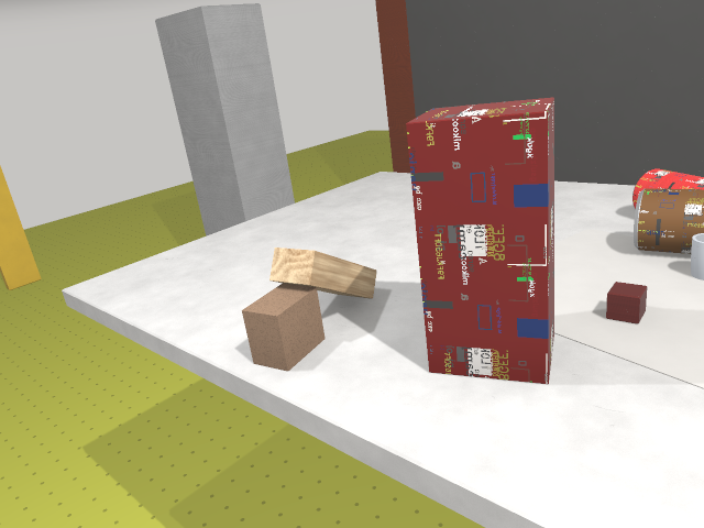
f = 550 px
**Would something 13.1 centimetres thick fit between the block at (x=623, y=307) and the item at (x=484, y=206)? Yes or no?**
No

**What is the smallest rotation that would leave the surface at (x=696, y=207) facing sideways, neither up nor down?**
About 44 degrees

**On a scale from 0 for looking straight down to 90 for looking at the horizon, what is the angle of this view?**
About 69 degrees

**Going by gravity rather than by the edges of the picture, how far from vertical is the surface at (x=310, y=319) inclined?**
About 0 degrees

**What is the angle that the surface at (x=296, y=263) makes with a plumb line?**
About 31 degrees

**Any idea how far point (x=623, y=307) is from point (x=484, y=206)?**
About 20.5 centimetres

